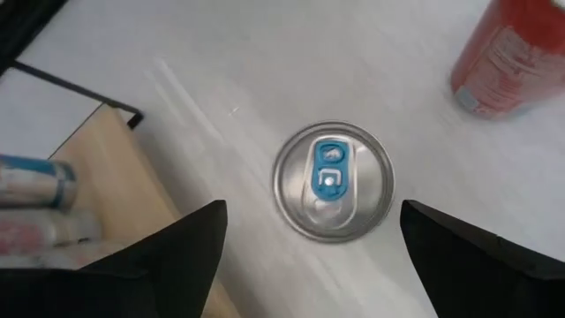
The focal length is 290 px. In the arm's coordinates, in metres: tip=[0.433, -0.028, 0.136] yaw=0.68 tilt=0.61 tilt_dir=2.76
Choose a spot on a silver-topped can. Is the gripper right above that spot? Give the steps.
Silver-topped can: at (332, 169)
Going straight down, the gripper lands at: (352, 211)
Gap right in the picture ≈ -0.015 m
Gap up in the picture ≈ 0.037 m
Picture right, in the arm's axes = (cos(yaw), sin(yaw)) = (cos(0.68), sin(0.68)) = (0.778, 0.629)
Picture up, in the arm's axes = (-sin(yaw), cos(yaw)) = (-0.629, 0.778)
Move = gap right × picture right + gap up × picture up = -0.015 × (0.778, 0.629) + 0.037 × (-0.629, 0.778) = (-0.035, 0.019) m
Goal = tip + move = (0.433, -0.028) + (-0.035, 0.019) = (0.398, -0.009) m
Distance to move = √((-0.035)² + 0.019²) = 0.040 m
Lined up (within 0.02 m)? 0.040 ≥ 0.02, so no
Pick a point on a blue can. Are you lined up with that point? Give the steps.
Blue can: at (38, 181)
Going straight down, the gripper lands at: (352, 211)
Gap right in the picture ≈ -0.262 m
Gap up in the picture ≈ 0.026 m
Picture right, in the arm's axes = (cos(yaw), sin(yaw)) = (cos(0.68), sin(0.68)) = (0.778, 0.629)
Picture up, in the arm's axes = (-sin(yaw), cos(yaw)) = (-0.629, 0.778)
Move = gap right × picture right + gap up × picture up = -0.262 × (0.778, 0.629) + 0.026 × (-0.629, 0.778) = (-0.220, -0.145) m
Goal = tip + move = (0.433, -0.028) + (-0.220, -0.145) = (0.213, -0.173) m
Distance to move = √((-0.220)² + (-0.145)²) = 0.263 m
Lined up (within 0.02 m)? 0.263 ≥ 0.02, so no
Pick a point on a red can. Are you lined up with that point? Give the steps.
Red can: at (508, 71)
Going straight down, the gripper lands at: (352, 211)
Gap right in the picture ≈ 0.097 m
Gap up in the picture ≈ 0.076 m
Picture right, in the arm's axes = (cos(yaw), sin(yaw)) = (cos(0.68), sin(0.68)) = (0.778, 0.629)
Picture up, in the arm's axes = (-sin(yaw), cos(yaw)) = (-0.629, 0.778)
Move = gap right × picture right + gap up × picture up = 0.097 × (0.778, 0.629) + 0.076 × (-0.629, 0.778) = (0.028, 0.120) m
Goal = tip + move = (0.433, -0.028) + (0.028, 0.120) = (0.461, 0.092) m
Distance to move = √(0.028² + 0.120²) = 0.123 m
Lined up (within 0.02 m)? 0.123 ≥ 0.02, so no
